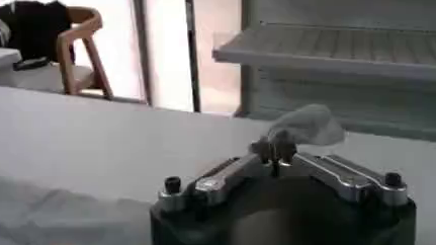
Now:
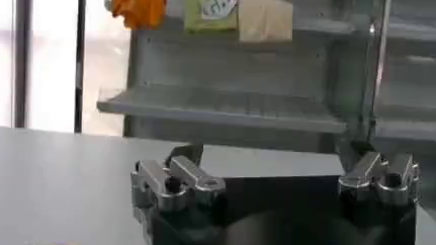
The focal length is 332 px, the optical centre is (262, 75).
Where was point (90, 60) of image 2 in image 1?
[200, 0]
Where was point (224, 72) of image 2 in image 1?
[355, 4]
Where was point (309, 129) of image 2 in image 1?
out of view
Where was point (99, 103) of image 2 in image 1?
[214, 52]
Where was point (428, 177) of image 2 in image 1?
out of view
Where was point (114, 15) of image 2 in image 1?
out of view
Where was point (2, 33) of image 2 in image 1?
out of view
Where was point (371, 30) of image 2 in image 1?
out of view
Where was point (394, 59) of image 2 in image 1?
out of view
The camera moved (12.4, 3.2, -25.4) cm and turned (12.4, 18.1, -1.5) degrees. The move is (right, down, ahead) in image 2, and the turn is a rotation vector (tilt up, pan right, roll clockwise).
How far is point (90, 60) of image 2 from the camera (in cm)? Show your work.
In image 1: (200, 0)
Lens distortion: small
Without the rotation = (200, 0) rotated by (-12.4, -18.1, 1.5) degrees = (85, 66)
Shift in y = 66 − 60 = 6 px, too small to triangulate
Depth by eye ≈ 173.2 cm
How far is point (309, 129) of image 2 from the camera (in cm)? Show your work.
In image 1: out of view, so can't triangulate
Depth by eye ≈ 120.5 cm
